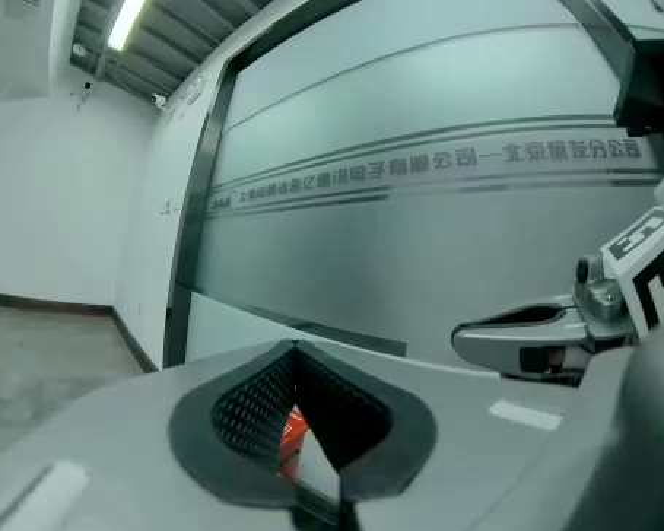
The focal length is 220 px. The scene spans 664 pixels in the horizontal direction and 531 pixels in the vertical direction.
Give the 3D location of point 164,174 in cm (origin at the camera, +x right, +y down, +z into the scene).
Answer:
(-148.3, -78.8, 149.8)

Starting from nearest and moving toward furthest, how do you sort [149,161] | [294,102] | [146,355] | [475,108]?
[475,108] < [294,102] < [146,355] < [149,161]

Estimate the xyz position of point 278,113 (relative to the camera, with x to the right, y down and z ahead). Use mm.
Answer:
(-249, -758, 912)

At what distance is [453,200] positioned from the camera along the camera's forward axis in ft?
1.850

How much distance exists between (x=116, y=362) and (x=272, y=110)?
2.315 m

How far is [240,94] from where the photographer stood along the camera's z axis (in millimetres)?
1112

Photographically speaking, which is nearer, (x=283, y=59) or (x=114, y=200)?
(x=283, y=59)

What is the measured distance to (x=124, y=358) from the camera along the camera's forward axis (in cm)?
142.3

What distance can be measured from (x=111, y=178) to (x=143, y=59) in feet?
5.218

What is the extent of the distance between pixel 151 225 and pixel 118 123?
196.9 centimetres

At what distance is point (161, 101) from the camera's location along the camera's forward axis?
1.544m

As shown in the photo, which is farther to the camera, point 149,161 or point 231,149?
point 149,161

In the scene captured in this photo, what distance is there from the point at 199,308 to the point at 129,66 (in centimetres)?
313.0

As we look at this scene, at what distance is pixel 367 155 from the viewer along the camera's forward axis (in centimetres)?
68.7

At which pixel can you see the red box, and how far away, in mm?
[289, 432], 482 mm

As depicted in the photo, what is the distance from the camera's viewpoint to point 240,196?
997 millimetres

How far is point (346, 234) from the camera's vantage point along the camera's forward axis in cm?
71.3

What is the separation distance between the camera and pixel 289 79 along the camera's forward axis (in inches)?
35.16
